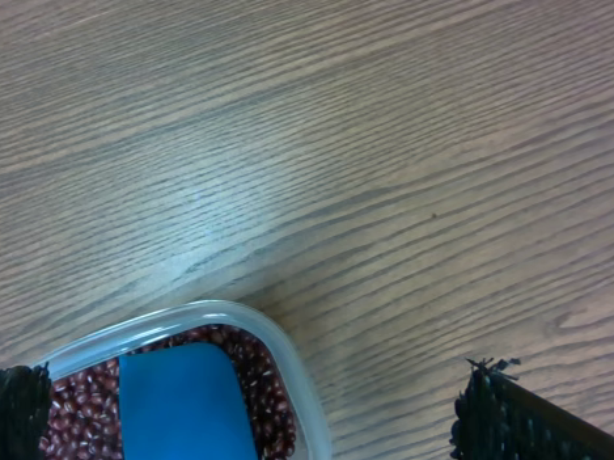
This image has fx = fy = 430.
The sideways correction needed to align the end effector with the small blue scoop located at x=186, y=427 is 0.028 m to the left.
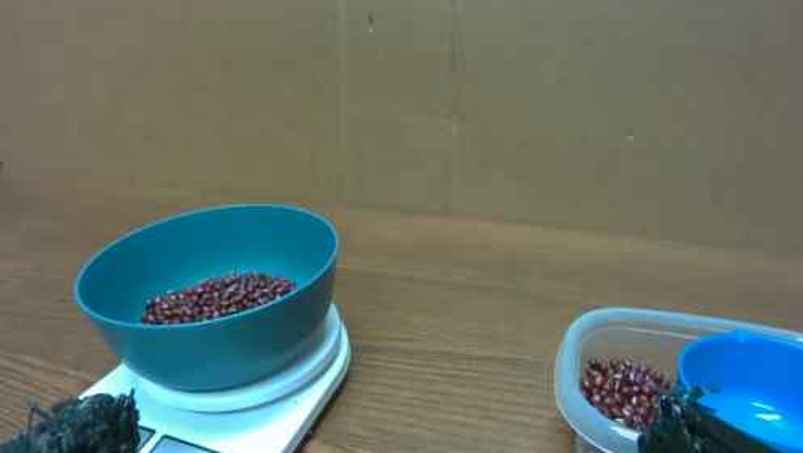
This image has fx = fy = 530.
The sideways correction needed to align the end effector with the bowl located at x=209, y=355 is 0.106 m to the left.
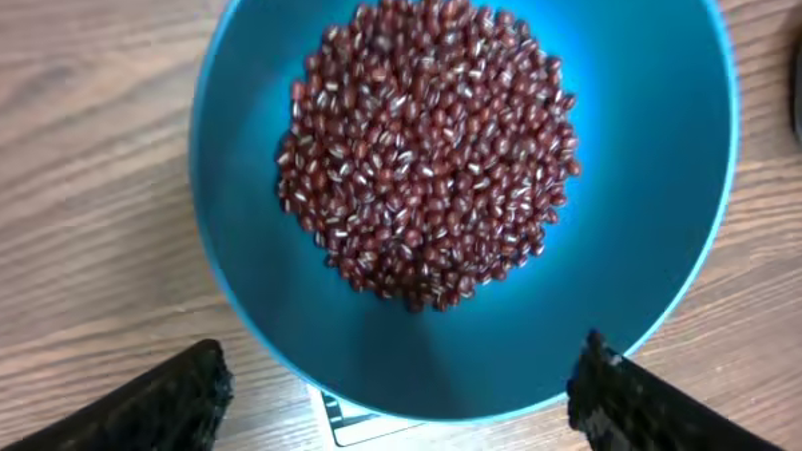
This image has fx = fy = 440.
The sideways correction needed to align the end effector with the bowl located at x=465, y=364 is 0.025 m to the right.
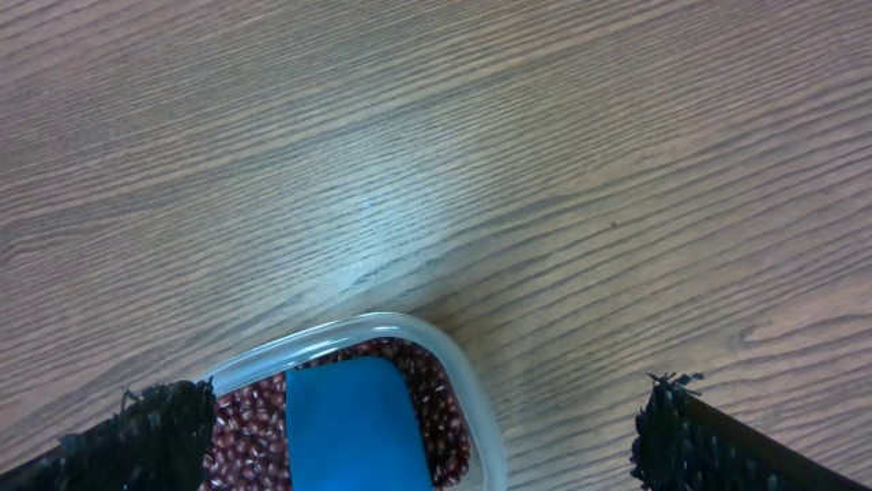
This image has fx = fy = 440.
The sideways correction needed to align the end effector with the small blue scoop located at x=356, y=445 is 0.028 m to the left.
